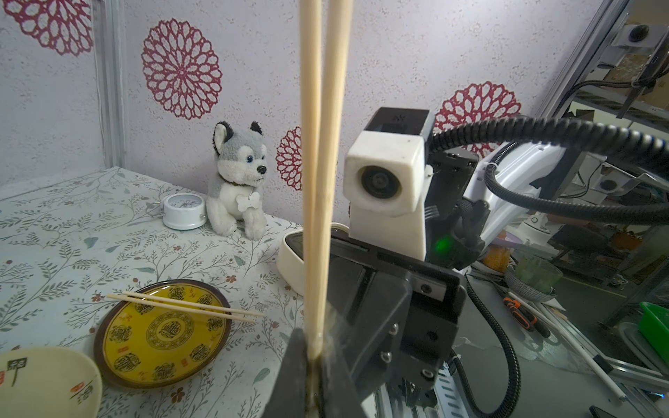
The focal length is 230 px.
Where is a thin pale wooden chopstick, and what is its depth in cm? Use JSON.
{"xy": [129, 293], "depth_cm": 33.1}
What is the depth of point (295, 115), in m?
0.60
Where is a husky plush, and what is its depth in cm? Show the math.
Pixel: (235, 193)
Edge pixels: (235, 230), (237, 130)
Size in the image = √((237 - 235)² + (230 - 130)²) = 100 px
Physical size ≈ 21.0 cm
Depth = focal length · physical size / size in the image = 230 · 21.0 / 100 = 48.3 cm
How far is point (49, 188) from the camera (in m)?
0.49
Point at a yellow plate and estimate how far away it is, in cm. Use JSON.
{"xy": [154, 344], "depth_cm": 30.3}
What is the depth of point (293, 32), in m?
0.54
